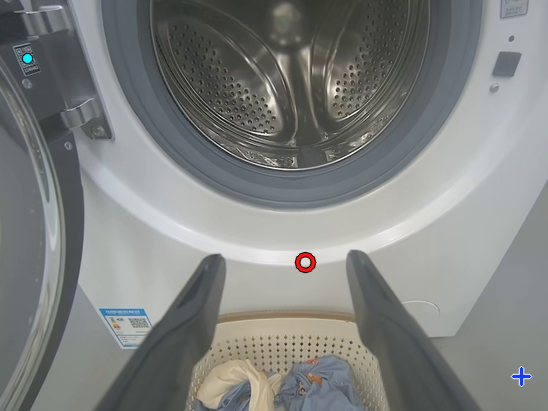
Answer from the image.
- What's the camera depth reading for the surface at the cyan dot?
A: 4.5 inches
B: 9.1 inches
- B
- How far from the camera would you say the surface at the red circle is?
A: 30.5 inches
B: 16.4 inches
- B
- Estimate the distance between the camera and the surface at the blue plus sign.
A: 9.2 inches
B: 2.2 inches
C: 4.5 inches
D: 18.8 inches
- D
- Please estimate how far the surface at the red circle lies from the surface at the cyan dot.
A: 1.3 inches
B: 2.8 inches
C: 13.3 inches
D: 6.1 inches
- C
